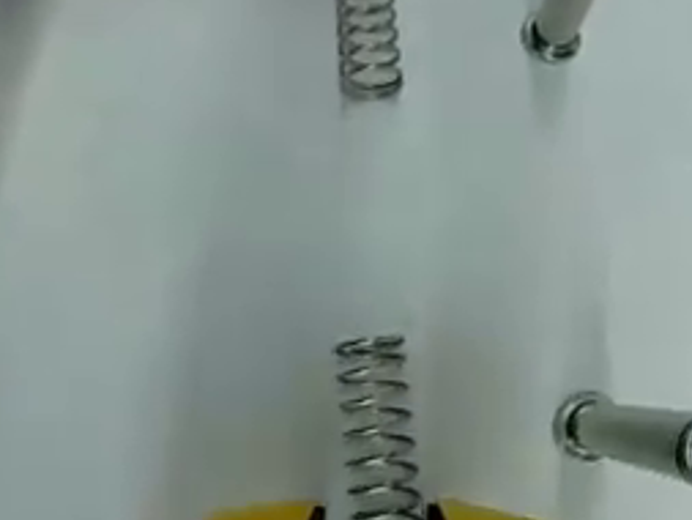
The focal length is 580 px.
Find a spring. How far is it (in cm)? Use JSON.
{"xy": [373, 390], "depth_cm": 12.7}
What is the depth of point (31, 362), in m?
0.131
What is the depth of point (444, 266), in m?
0.133
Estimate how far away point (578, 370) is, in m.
0.126
